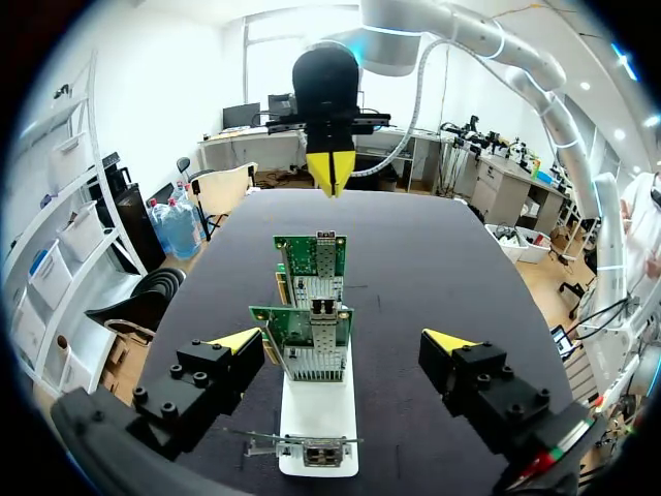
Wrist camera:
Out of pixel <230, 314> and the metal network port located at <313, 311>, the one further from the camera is pixel <230, 314>.
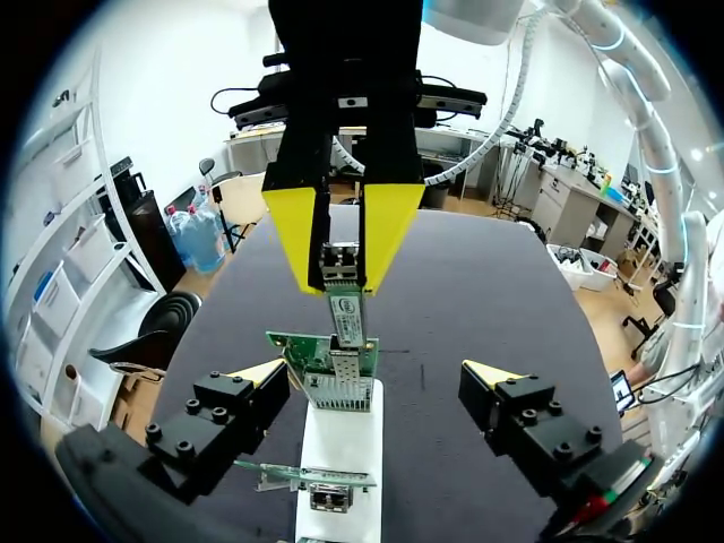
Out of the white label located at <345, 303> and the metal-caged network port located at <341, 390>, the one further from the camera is the metal-caged network port.
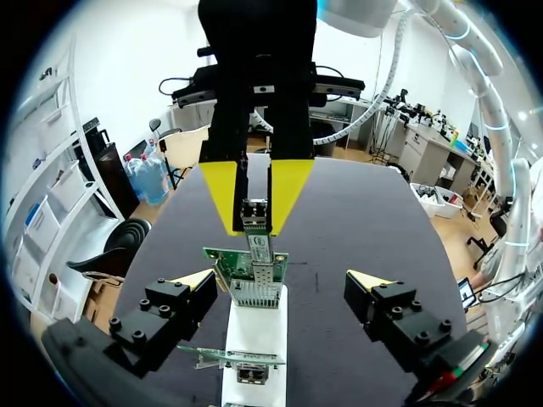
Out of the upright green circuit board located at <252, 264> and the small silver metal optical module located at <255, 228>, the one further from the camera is the upright green circuit board.
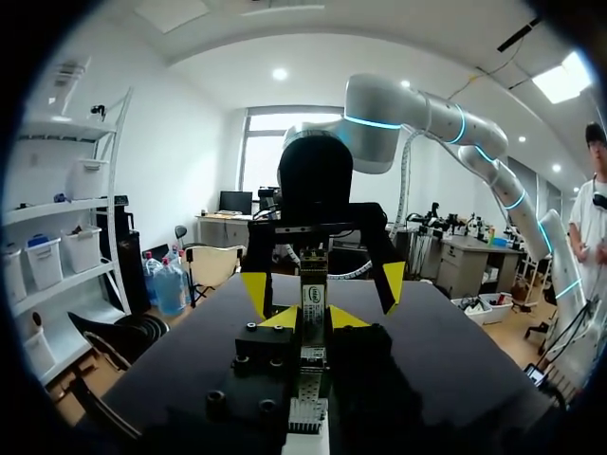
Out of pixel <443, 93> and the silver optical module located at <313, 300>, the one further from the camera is pixel <443, 93>.
